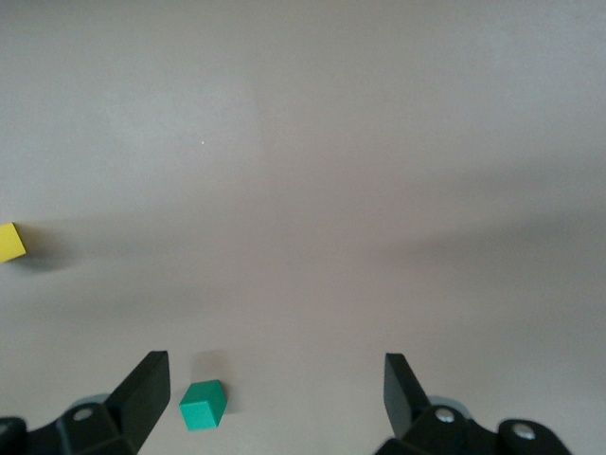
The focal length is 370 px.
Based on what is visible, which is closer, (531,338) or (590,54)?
(590,54)

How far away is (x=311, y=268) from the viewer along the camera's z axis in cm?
52.1

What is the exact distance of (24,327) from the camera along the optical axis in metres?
0.587

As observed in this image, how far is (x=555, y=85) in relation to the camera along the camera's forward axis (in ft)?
1.426

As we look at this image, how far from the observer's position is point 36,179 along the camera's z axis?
0.519 metres

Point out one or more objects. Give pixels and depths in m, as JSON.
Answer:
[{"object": "green cube", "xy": [204, 405], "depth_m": 0.537}, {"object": "yellow cube", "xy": [11, 242], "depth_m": 0.531}]

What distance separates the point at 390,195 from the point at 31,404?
69.4 cm

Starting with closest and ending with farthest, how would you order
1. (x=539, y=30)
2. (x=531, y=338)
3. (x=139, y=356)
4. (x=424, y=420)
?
1. (x=424, y=420)
2. (x=539, y=30)
3. (x=531, y=338)
4. (x=139, y=356)

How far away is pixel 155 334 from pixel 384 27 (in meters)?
0.538

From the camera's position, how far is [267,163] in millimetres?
487

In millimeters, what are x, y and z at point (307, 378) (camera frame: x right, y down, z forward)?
(3, 233, 569)

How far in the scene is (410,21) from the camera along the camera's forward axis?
16.91 inches

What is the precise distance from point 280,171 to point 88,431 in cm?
41.2

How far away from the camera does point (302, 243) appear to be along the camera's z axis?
0.511m

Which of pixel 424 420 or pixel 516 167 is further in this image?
pixel 516 167

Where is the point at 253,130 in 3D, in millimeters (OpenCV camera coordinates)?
(-68, -128, 477)

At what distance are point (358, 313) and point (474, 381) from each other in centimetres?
20.8

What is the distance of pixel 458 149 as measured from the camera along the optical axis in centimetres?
46.3
